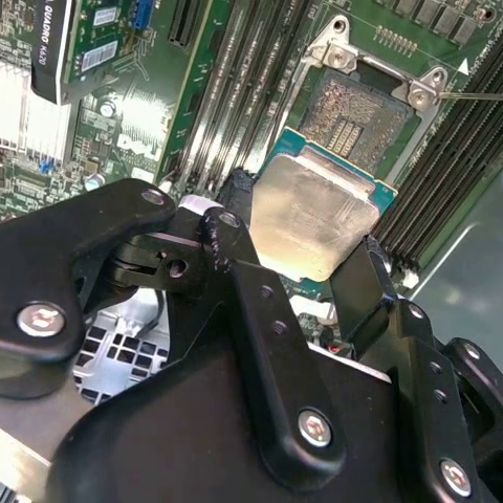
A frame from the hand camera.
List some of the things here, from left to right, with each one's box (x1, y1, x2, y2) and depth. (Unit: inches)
- blue connector: [39, 157, 53, 175], 9.3 in
- white plastic connector: [289, 296, 337, 325], 9.3 in
- metal CPU socket: [301, 70, 414, 174], 8.5 in
- white plastic connector: [401, 269, 419, 289], 10.1 in

